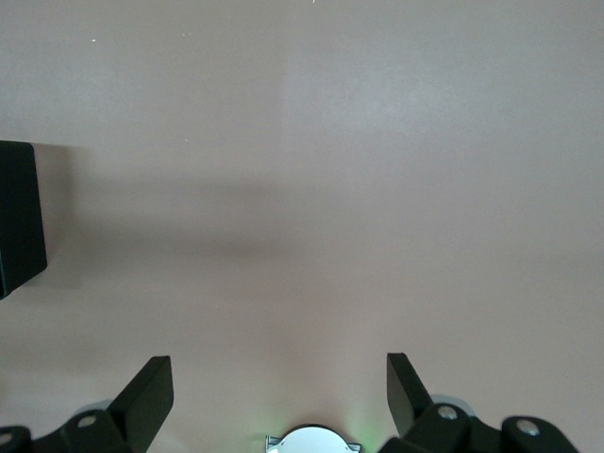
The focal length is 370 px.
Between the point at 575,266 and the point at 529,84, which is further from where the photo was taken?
the point at 575,266

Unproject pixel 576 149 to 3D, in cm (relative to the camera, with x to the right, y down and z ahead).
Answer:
(42.5, -12.3, 56.5)

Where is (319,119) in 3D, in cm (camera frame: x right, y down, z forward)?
(2.4, -16.9, 56.9)

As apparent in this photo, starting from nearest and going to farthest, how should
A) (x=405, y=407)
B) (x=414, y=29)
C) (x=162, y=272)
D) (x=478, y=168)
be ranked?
1. (x=405, y=407)
2. (x=414, y=29)
3. (x=478, y=168)
4. (x=162, y=272)

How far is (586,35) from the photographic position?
52.6 centimetres

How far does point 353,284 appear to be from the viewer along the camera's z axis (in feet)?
2.078

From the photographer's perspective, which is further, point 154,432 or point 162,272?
point 162,272

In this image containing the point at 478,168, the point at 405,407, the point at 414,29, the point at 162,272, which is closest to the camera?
the point at 405,407

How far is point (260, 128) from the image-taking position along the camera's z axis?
1.890 feet

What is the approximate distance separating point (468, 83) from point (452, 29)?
8.1 centimetres

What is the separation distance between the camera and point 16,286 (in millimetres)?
566

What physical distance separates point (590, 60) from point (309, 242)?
1.643 feet

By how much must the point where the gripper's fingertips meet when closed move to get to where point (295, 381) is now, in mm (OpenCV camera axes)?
(-5, 230, 522)

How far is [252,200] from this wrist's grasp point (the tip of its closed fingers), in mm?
459

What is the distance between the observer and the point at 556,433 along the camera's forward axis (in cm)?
9.3

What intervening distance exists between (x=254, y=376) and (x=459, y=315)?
39.0cm

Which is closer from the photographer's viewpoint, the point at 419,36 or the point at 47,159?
the point at 419,36

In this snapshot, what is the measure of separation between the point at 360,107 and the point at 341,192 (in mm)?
135

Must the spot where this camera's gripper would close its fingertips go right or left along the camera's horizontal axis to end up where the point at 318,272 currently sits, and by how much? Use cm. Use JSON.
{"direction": "right", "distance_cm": 3.5}

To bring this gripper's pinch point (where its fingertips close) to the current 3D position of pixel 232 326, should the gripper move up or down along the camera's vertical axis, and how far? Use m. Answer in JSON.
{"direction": "down", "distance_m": 0.118}

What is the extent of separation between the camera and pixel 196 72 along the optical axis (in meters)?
0.558

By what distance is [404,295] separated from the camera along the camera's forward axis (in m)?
0.635

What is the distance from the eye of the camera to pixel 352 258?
2.040ft

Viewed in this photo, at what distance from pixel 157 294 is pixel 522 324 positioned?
0.651m

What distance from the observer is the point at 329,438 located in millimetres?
692

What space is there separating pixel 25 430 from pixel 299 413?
0.679m

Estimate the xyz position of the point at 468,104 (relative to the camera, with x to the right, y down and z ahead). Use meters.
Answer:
(0.251, -0.190, 0.556)
